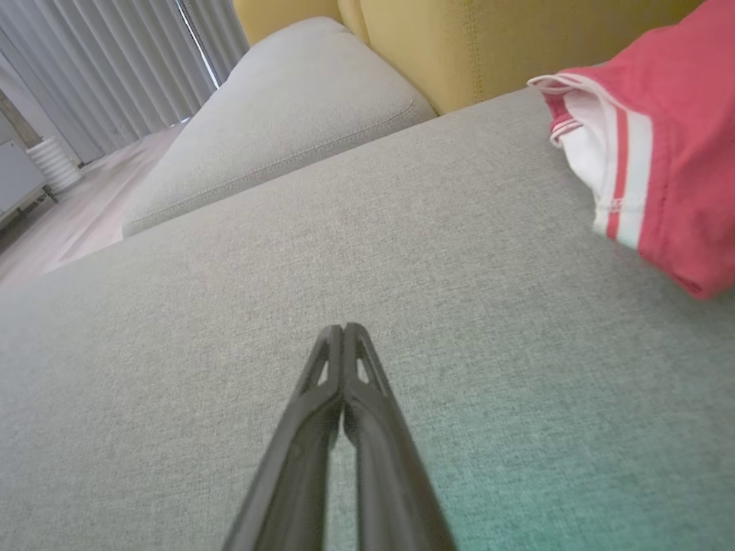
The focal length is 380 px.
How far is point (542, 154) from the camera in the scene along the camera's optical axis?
24.7 centimetres

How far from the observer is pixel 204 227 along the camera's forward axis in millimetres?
335

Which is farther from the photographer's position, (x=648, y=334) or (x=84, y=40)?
(x=84, y=40)

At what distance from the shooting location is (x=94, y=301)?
0.284 m

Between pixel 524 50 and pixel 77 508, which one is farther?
pixel 524 50

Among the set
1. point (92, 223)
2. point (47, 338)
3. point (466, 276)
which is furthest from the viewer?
point (92, 223)

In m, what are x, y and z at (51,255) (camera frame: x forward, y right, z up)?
(1.739, -1.556, 0.105)

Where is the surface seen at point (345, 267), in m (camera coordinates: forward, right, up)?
(0.213, -0.013, 0.004)

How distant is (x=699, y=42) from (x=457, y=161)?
0.132m

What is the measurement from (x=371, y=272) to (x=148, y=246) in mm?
254

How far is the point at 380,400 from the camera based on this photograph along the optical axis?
0.073m

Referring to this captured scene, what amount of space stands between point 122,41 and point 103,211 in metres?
1.948

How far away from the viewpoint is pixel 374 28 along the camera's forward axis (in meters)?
1.128

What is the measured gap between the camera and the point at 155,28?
118.75 inches

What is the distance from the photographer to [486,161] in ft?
0.850

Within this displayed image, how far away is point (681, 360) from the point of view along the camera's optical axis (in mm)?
131

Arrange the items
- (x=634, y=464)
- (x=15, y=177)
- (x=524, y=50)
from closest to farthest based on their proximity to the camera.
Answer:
(x=634, y=464)
(x=524, y=50)
(x=15, y=177)

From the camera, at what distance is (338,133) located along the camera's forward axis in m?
0.563

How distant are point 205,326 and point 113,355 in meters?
0.067

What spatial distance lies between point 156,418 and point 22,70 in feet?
14.383

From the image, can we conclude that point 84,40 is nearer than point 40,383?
No

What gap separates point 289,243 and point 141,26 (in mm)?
3807

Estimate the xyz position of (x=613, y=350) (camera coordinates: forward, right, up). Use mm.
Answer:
(138, 88, -27)
